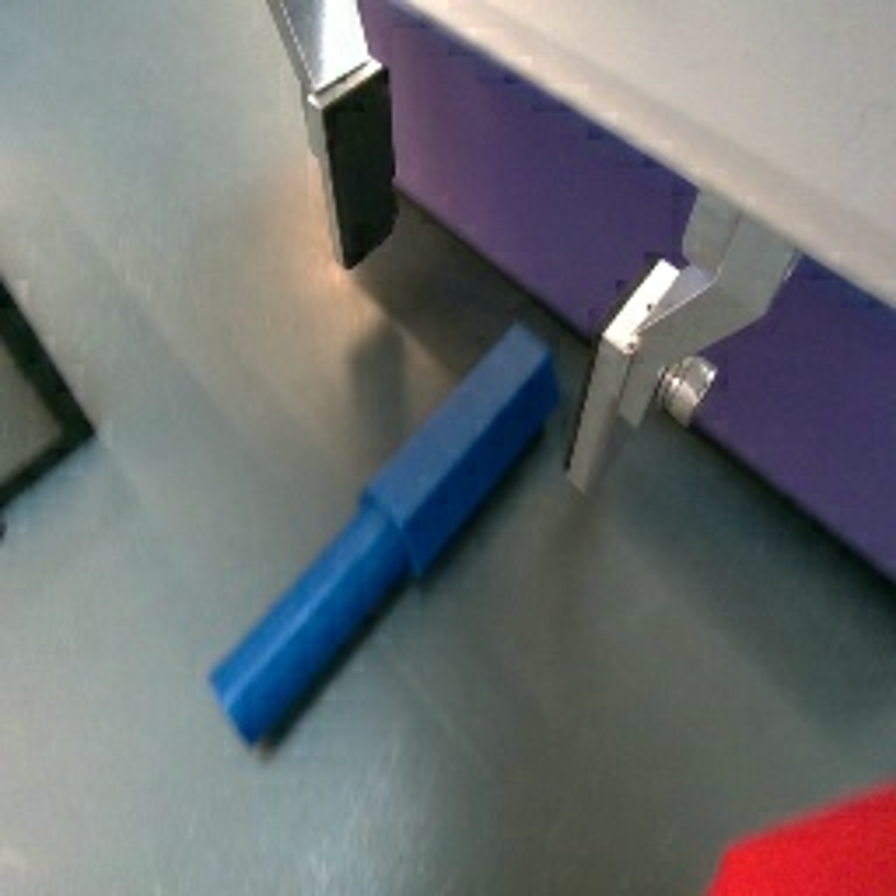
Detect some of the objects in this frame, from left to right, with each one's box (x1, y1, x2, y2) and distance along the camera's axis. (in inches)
black frame: [0, 280, 94, 511]; 5.3 in
blue plastic peg: [210, 326, 556, 746]; 5.0 in
purple box: [360, 0, 896, 578]; 5.0 in

